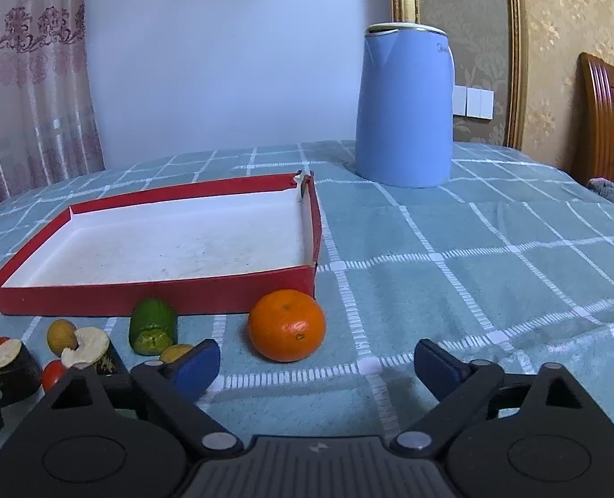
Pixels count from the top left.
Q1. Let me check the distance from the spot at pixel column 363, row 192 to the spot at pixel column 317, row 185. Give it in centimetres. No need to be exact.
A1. about 7 cm

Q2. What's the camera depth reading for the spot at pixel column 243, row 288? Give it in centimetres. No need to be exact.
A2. about 21 cm

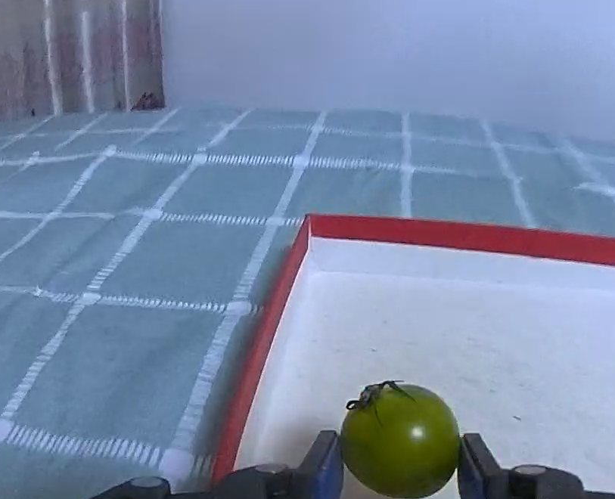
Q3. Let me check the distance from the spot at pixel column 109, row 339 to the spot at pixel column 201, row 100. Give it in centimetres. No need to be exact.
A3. about 109 cm

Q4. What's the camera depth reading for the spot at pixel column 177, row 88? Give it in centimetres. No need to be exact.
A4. about 130 cm

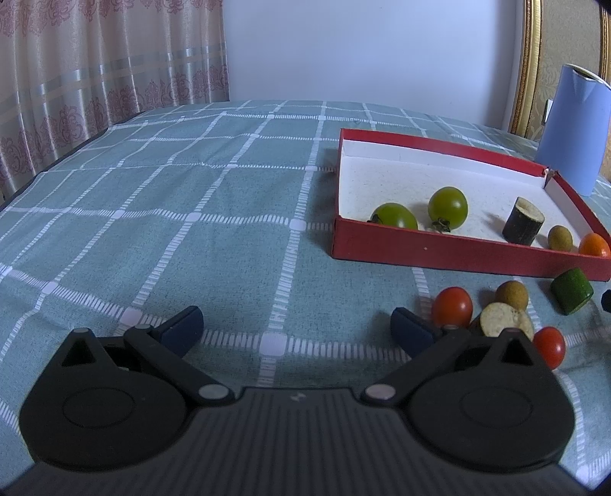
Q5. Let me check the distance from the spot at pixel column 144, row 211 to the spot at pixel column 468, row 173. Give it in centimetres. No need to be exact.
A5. about 37 cm

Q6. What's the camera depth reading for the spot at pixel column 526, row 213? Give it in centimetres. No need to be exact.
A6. about 19 cm

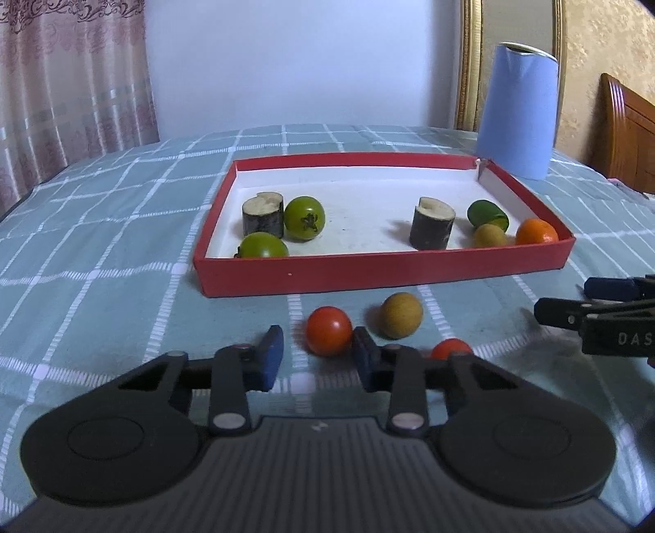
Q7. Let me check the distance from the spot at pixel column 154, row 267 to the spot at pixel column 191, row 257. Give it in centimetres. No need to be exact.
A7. about 3 cm

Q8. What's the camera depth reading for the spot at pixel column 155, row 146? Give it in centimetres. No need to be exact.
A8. about 55 cm

